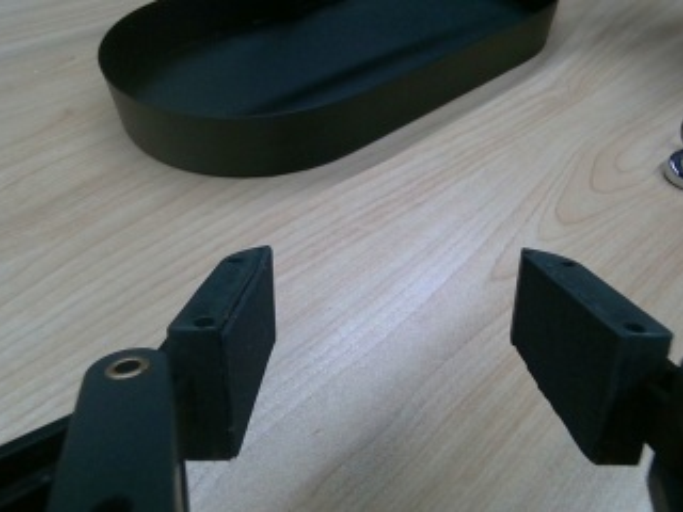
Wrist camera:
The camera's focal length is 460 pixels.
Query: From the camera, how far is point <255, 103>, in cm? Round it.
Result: 25 cm, roughly.
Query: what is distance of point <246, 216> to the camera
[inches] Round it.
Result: Roughly 8 in from the viewpoint.
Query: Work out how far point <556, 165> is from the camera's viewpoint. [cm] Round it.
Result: Estimated at 21 cm.
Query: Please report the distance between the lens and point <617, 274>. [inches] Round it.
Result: 7 in.
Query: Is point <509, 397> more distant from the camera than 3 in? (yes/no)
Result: Yes.
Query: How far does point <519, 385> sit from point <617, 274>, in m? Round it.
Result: Looks like 0.07 m.
